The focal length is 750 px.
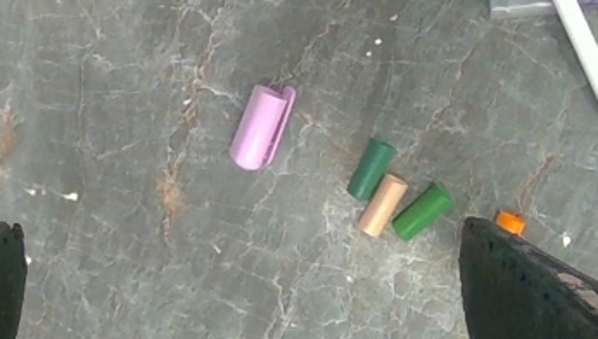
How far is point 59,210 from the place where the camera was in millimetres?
407

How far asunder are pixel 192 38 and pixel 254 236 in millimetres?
107

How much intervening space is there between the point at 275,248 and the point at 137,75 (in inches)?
4.57

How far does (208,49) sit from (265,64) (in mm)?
31

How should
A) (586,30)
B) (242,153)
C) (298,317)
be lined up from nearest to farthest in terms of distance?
(586,30)
(242,153)
(298,317)

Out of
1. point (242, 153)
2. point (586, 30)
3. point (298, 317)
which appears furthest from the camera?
point (298, 317)

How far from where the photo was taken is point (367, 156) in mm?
369

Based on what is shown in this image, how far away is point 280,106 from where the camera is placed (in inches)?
14.27

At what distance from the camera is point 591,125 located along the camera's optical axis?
0.360 meters

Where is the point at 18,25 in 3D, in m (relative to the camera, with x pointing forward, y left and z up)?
(0.393, 0.153, 0.078)

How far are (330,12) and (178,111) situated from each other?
0.307 ft

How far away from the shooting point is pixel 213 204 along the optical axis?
0.394 metres

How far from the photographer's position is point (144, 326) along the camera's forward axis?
0.411 meters

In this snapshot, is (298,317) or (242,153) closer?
(242,153)

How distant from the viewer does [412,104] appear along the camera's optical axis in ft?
1.214

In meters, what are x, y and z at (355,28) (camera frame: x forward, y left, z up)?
(0.368, -0.027, 0.069)

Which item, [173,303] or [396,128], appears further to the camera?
[173,303]

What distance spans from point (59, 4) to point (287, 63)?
12.7cm

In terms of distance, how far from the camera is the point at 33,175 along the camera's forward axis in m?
0.406

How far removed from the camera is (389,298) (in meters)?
0.388

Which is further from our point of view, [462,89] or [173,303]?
[173,303]

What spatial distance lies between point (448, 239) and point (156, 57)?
17.5 centimetres

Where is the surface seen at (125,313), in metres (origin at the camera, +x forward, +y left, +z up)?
(0.411, 0.097, -0.080)
